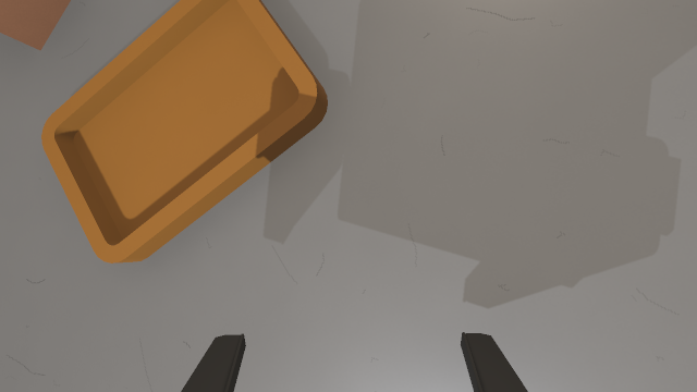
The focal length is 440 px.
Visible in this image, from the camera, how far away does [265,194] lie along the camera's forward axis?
17.4cm

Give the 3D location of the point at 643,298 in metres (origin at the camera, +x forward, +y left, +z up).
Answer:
(0.137, -0.092, -0.032)

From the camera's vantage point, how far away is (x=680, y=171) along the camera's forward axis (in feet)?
0.452

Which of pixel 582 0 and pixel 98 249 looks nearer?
pixel 582 0

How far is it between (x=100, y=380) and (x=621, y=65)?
0.762 ft

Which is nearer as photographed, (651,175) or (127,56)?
(651,175)

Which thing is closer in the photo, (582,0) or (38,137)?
(582,0)

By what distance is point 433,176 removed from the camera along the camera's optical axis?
158 mm

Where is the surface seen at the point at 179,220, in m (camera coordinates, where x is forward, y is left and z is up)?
(0.172, 0.066, -0.010)

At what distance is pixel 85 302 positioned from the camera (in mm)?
192

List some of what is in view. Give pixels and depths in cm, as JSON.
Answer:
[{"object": "tray", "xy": [180, 123], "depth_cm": 18.5}]

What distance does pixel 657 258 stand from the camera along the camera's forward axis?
0.137m

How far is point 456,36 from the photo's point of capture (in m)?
0.161

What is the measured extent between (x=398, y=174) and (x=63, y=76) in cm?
16.7

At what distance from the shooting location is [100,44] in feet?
0.670

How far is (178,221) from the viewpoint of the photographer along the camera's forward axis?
17.2 centimetres

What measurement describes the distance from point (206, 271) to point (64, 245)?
0.073m

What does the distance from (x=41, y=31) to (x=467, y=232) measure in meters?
0.215
